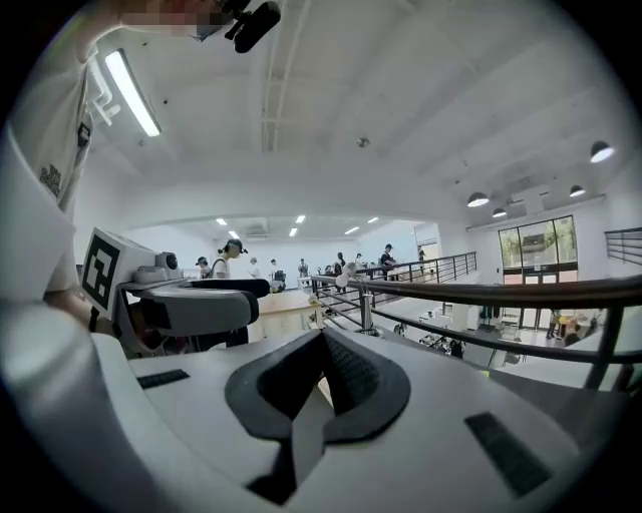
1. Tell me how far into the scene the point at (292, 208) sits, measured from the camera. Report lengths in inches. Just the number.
103.7
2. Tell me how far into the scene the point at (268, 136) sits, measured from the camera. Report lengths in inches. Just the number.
85.0
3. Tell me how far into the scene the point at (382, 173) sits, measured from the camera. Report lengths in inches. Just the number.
131.1
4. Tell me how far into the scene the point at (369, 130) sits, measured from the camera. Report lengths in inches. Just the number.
93.0
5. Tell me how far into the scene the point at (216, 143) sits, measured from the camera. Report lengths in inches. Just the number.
80.2
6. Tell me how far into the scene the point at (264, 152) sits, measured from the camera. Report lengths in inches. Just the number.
97.8
